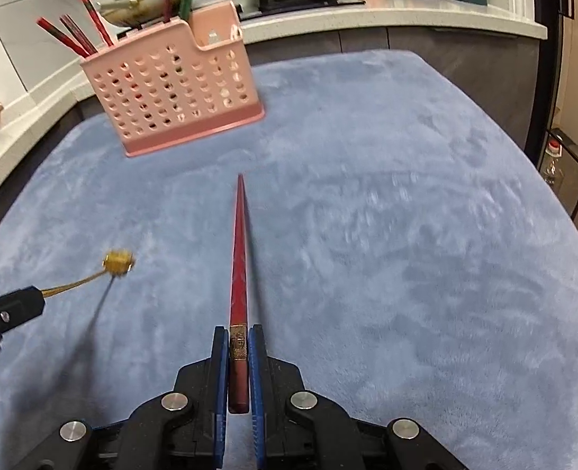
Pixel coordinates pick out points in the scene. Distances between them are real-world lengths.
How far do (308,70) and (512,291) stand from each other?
434 millimetres

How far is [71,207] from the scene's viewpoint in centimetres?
33.2

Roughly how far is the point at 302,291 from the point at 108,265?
0.529 ft

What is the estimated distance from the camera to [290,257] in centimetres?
22.7

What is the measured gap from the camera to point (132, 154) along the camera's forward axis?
1.246 feet

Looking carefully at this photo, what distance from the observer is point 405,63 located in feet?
1.500

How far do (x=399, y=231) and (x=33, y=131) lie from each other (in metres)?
0.714

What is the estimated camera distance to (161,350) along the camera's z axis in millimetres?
190

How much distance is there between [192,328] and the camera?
0.653 feet

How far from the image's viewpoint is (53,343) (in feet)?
0.662

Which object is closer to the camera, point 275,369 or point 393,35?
point 275,369

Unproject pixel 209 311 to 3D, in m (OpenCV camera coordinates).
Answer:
(-0.051, 0.050, 0.207)

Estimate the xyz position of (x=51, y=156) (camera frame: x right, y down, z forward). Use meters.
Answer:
(-0.427, -0.155, 0.473)

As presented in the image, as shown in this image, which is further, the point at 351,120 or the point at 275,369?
the point at 351,120

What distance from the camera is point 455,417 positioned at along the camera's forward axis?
13.5cm

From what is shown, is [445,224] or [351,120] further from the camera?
[351,120]

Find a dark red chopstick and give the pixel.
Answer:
[239,245]

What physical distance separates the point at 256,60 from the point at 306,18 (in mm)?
158
